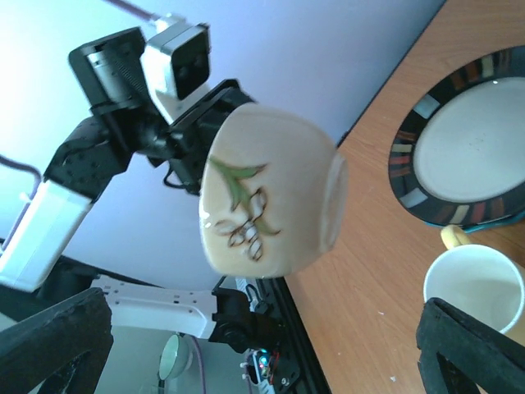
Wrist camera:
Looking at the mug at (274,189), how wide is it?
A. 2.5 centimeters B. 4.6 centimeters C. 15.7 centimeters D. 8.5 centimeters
D. 8.5 centimeters

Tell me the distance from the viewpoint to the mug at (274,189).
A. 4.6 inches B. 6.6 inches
B. 6.6 inches

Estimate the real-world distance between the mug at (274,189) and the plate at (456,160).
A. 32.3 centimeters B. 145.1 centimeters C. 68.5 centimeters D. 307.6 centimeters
A. 32.3 centimeters

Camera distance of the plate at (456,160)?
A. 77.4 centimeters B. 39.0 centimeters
B. 39.0 centimeters

